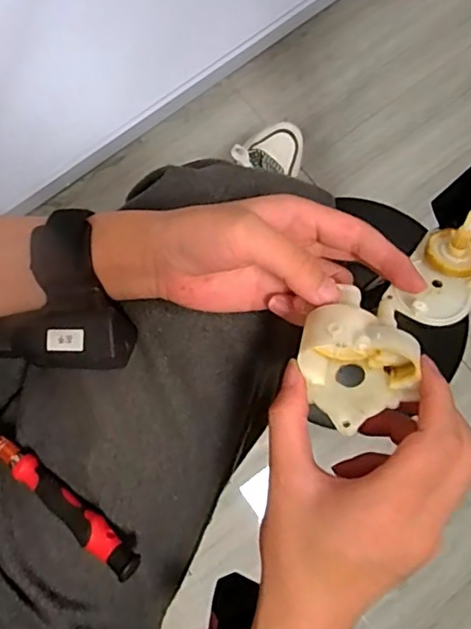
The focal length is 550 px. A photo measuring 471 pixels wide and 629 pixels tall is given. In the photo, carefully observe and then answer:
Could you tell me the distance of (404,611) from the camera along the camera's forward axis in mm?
946

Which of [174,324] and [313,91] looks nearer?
[174,324]

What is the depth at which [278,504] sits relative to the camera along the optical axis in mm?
274

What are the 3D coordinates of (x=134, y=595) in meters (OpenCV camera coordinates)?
(-0.065, 0.175, 0.353)

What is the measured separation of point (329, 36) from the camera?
1.116m

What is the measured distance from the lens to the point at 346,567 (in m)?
0.259

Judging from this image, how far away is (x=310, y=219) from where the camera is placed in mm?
299

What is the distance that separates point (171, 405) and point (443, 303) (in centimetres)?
16.6

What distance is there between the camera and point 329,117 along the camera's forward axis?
42.04 inches

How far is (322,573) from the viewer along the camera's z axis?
0.860 feet

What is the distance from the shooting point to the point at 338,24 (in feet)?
3.688

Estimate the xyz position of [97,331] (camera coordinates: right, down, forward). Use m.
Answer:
(-0.079, 0.009, 0.310)

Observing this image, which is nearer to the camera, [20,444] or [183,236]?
[183,236]

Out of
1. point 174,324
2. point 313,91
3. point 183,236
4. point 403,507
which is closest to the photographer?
point 403,507

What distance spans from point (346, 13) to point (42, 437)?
111.2 cm

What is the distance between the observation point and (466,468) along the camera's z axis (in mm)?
259

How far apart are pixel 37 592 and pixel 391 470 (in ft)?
0.744

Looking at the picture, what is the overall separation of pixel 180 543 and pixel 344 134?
891mm

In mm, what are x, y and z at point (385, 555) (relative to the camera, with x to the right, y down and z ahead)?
(65, 105, 254)

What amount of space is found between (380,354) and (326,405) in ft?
0.124

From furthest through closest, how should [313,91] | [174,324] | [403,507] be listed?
[313,91]
[174,324]
[403,507]

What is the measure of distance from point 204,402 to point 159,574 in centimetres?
11.6
